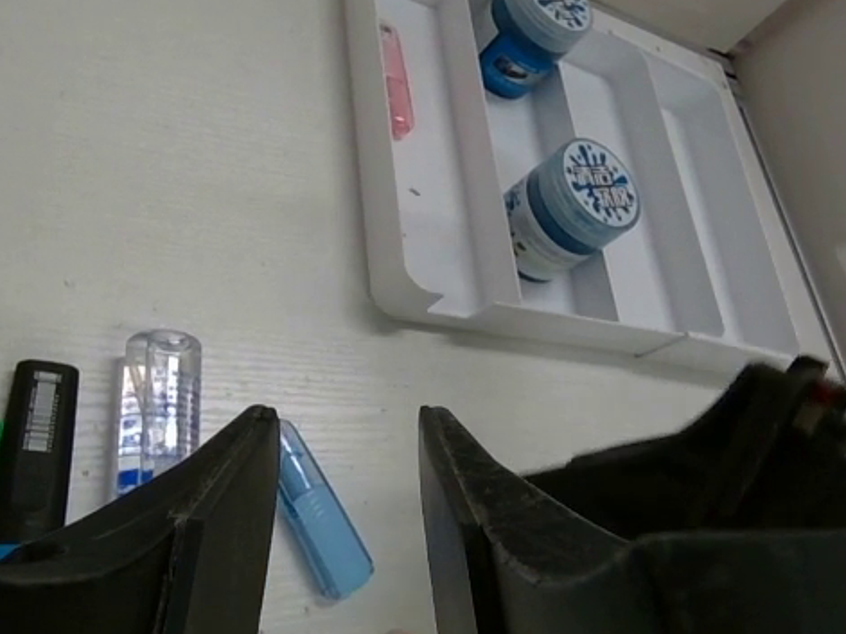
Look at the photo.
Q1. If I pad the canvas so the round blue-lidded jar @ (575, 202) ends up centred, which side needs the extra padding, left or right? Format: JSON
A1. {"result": "right"}

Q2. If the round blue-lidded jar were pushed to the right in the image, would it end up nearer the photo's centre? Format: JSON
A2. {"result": "no"}

